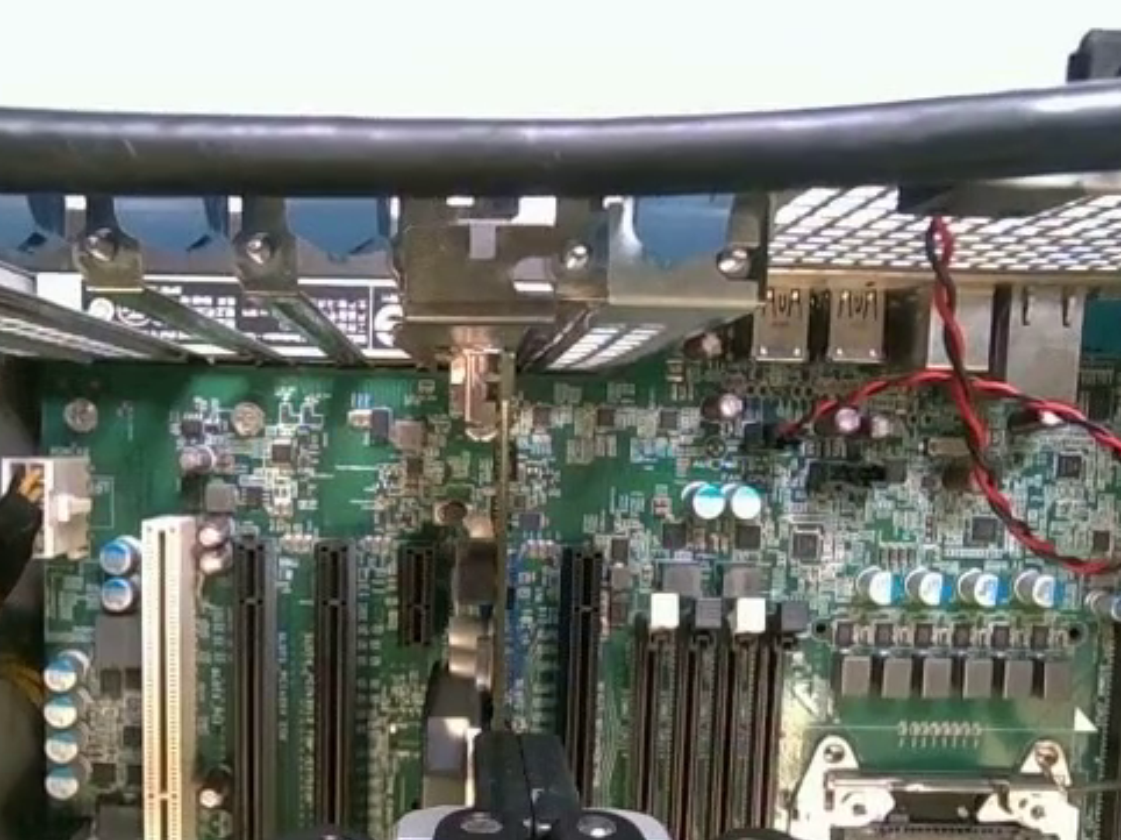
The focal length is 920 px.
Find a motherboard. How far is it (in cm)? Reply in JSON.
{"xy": [761, 629], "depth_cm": 21.4}
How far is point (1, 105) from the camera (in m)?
0.072
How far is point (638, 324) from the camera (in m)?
0.134
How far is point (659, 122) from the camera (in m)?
0.075
